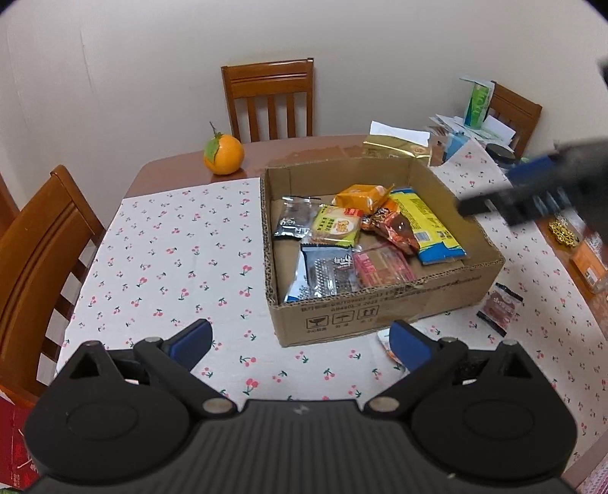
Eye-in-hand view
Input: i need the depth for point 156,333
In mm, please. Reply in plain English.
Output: Maybe 290 mm.
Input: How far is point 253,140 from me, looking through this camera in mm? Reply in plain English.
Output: Around 1176 mm.
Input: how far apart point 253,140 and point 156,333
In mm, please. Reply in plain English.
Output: About 1073 mm, straight-line.
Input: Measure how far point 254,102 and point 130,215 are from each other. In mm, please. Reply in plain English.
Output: 860 mm
